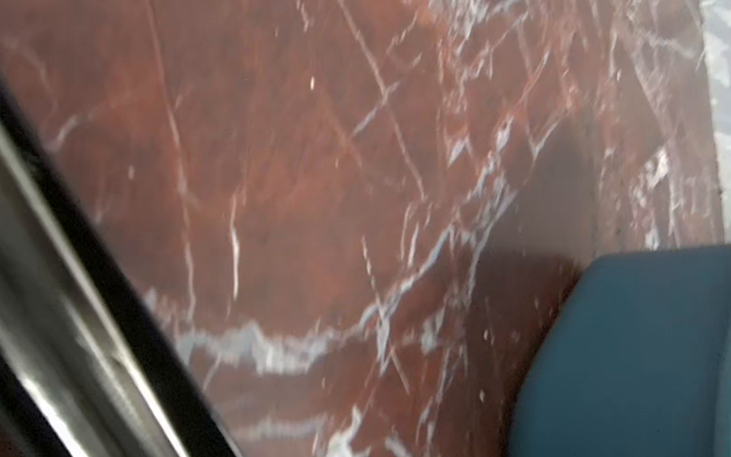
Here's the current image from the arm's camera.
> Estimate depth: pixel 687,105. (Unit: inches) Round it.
About 19in from the camera.
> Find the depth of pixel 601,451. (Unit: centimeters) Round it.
20cm or so.
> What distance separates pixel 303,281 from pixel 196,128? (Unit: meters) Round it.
Approximately 0.04m.
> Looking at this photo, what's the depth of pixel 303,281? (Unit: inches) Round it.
Approximately 6in.
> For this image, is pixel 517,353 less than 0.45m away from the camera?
yes
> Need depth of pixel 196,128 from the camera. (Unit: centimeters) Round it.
It's roughly 12cm from the lens.
